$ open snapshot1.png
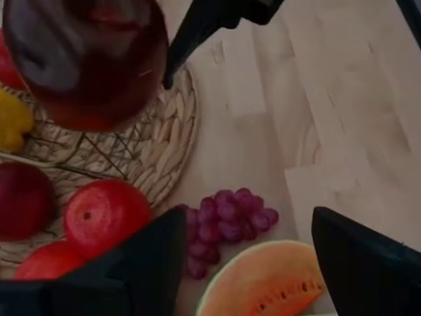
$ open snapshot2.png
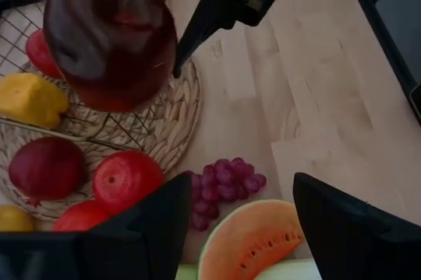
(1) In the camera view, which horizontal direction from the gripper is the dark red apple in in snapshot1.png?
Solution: Left
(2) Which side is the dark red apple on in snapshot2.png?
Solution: Left
